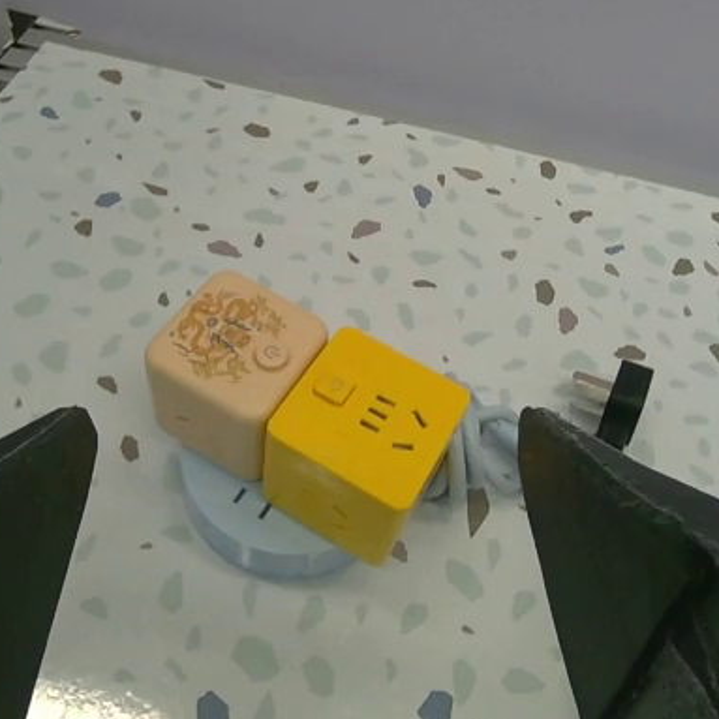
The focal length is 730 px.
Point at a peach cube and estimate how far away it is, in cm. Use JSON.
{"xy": [229, 365], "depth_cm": 27.6}
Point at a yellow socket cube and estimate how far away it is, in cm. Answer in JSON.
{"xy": [361, 440], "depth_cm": 26.2}
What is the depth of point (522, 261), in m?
0.459
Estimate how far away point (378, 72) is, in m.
0.541
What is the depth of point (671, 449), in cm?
38.5
